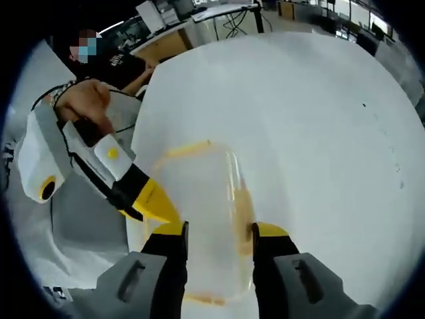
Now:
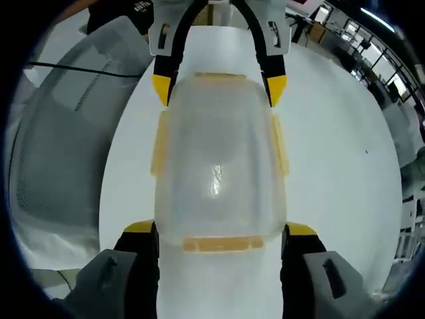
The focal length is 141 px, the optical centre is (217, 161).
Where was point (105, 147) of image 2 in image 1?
hidden
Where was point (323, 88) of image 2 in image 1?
[294, 62]
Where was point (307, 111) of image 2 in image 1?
[276, 96]
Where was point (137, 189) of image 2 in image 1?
hidden
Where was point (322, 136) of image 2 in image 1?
[299, 113]
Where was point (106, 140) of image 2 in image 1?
hidden
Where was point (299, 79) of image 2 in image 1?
[264, 67]
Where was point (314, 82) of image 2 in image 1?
[282, 62]
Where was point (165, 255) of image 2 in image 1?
hidden
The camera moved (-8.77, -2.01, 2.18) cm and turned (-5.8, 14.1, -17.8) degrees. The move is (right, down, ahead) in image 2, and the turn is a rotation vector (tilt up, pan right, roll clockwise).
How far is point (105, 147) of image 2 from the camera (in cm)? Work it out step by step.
In image 1: hidden, so can't triangulate
Estimated depth: about 19.4 cm
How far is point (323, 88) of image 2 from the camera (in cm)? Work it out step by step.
In image 1: (294, 62)
Lens distortion: too large to triangulate
Estimated depth: about 27.5 cm
